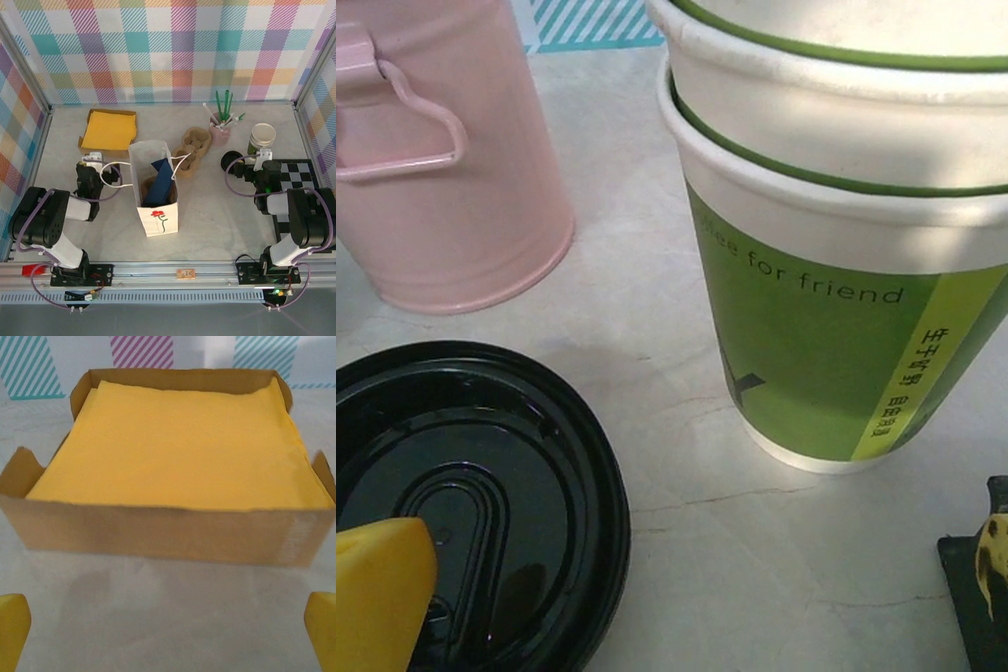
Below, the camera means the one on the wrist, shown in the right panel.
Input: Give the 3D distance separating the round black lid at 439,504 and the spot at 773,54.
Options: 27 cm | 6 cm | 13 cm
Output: 13 cm
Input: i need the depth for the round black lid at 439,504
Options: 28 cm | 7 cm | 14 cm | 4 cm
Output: 14 cm
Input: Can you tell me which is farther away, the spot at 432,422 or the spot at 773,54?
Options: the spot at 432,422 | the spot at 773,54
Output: the spot at 432,422
